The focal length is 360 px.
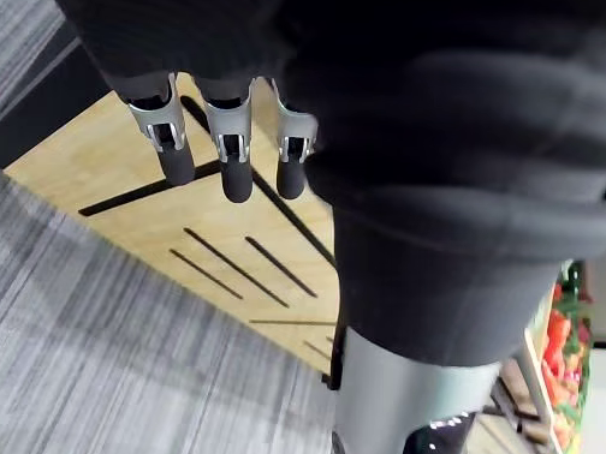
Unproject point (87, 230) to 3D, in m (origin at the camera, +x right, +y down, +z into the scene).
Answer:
(-0.425, 0.007, 0.728)

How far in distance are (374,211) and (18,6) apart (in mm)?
845

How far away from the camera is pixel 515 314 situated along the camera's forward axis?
74mm

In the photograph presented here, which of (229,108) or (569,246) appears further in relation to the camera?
(229,108)

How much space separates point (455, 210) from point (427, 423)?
5.7 centimetres

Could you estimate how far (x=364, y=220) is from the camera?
0.072 metres

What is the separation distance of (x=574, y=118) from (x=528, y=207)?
1.4cm

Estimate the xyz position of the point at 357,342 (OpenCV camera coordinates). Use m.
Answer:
(0.014, 0.030, 0.091)

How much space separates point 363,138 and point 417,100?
1.2 centimetres

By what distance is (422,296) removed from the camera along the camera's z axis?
7.2 cm

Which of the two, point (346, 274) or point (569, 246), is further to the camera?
point (346, 274)

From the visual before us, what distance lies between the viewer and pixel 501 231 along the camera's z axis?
60 mm

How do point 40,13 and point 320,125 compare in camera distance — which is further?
point 40,13

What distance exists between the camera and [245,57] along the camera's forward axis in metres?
0.074

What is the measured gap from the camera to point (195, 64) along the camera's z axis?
3.14 inches

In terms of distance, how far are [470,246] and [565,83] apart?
0.091 feet

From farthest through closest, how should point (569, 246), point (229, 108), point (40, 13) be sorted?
point (40, 13), point (229, 108), point (569, 246)

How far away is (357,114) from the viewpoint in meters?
0.065

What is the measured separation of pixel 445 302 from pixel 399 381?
27mm

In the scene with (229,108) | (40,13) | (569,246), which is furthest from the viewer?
(40,13)

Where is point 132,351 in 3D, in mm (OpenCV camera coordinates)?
(-357, 262, 762)

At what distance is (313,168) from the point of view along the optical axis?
7.9 centimetres

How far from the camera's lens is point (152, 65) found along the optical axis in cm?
8.3
